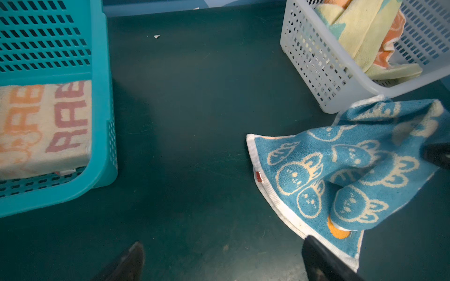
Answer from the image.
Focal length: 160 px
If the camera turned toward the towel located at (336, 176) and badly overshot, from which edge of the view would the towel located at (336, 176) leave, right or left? left
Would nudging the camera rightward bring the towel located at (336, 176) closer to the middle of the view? yes
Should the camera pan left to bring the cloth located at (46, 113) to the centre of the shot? yes
